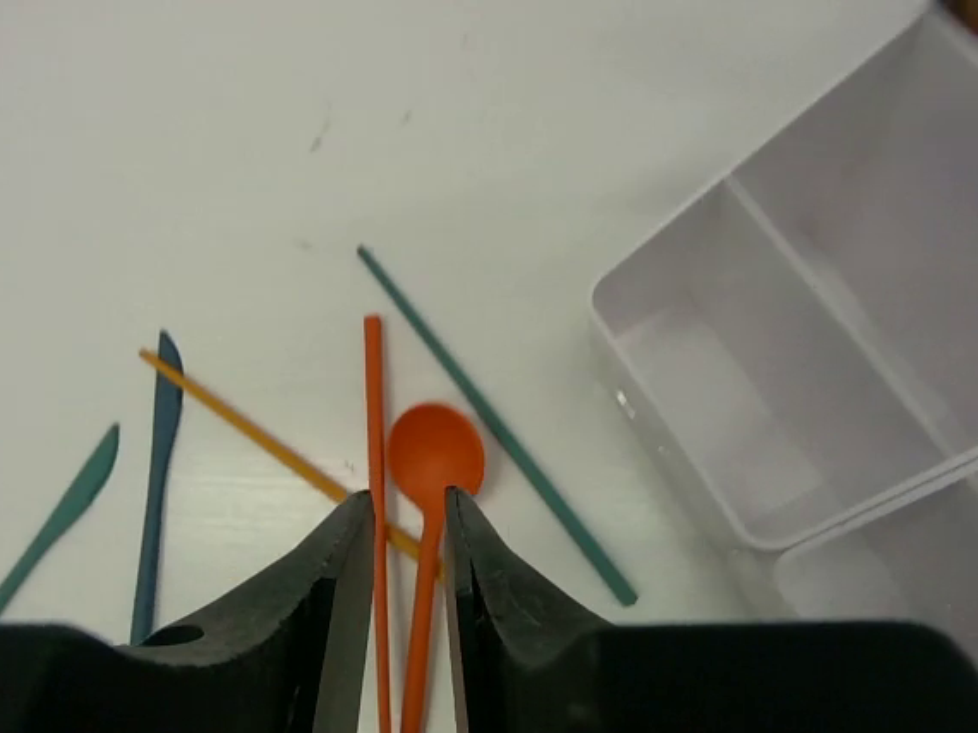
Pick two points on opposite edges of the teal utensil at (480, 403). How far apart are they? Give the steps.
Actual size ≈ 19.1 cm
Edges: (360, 245), (632, 603)
Size in the image = √((632 - 360)² + (603 - 245)²) = 450 px
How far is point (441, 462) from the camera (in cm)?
27.2
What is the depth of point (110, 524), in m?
0.312
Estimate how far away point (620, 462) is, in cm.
26.9
